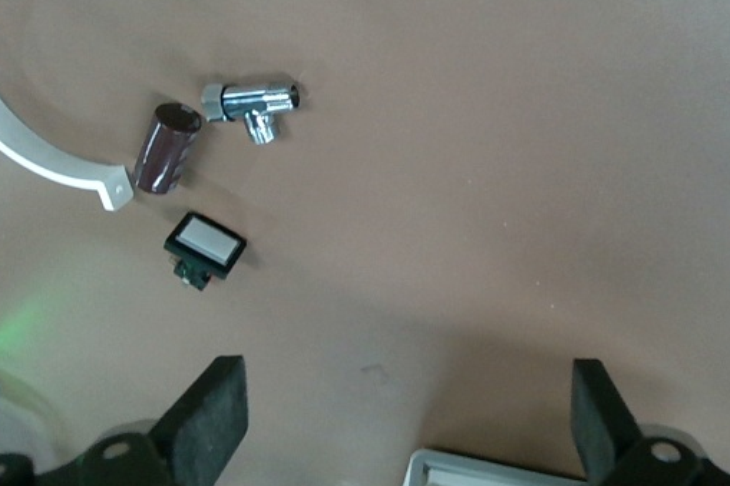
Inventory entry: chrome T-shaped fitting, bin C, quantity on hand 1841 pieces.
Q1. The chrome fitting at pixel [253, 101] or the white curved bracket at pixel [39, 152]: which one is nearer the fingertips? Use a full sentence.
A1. Considering the chrome fitting at pixel [253, 101] and the white curved bracket at pixel [39, 152], the one nearest the gripper tips turns out to be the chrome fitting.

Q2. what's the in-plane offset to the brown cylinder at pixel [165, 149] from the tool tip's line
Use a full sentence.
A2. For the TCP to aim directly at the brown cylinder at pixel [165, 149], the required in-plane correction is 7 inches left and 3 inches up.

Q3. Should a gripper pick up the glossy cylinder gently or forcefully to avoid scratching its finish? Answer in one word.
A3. Gently

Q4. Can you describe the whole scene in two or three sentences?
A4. Several small objects sit toward the upper left of a beige surface: a curved white piece, a glossy brown cylinder, a chrome fitting and a black part with a pale rectangular face. Two black gripper fingers reach in from the bottom corners, with part of a light grey rectangular object between them. A faint green glow shows at the left edge.

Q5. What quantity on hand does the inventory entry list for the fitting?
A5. The entry lists 1841 pieces on hand.

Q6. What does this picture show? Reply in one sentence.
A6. A few small parts, including a shiny metal T-shaped fitting and a dark brown cylinder, lie on a plain beige surface in front of two black gripper fingers.

